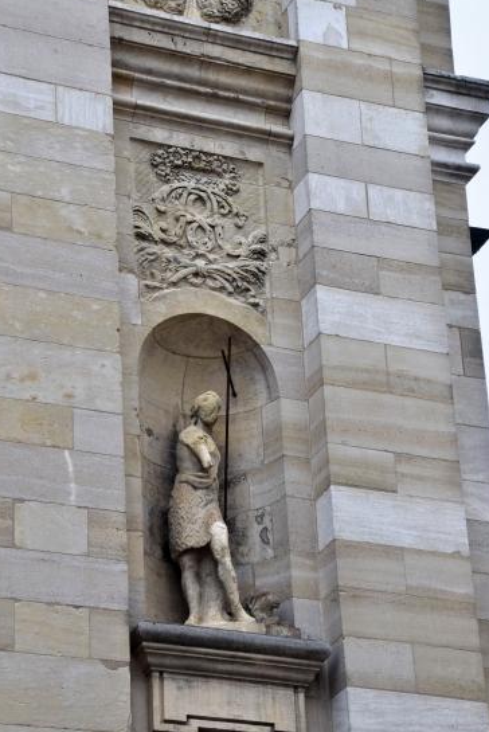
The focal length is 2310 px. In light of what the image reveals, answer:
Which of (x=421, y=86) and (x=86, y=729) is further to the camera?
(x=421, y=86)

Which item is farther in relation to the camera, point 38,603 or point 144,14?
point 144,14

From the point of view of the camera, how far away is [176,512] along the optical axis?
62.1 feet

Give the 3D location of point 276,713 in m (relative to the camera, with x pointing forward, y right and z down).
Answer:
(17.99, 0.25, 2.72)

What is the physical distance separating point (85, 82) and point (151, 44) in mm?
1052

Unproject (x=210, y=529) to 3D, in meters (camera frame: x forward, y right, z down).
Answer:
(18.79, -0.28, 1.34)

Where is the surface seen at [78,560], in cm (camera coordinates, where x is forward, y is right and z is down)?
(1755, -126, 148)

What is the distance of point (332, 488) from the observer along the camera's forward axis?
1886 cm

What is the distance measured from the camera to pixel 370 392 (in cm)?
1943

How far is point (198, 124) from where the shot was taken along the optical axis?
67.4 feet

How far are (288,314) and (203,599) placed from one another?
2.74 metres

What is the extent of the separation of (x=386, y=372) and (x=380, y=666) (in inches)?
105

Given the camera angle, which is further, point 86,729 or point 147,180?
point 147,180

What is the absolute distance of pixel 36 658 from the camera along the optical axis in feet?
55.7

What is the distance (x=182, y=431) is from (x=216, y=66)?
3.49 m

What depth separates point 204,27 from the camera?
2062cm

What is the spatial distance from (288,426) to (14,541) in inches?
121

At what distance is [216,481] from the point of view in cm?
1928

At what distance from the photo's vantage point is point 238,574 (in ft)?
62.9

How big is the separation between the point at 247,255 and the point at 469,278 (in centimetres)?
243

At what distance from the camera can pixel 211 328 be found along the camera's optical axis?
779 inches
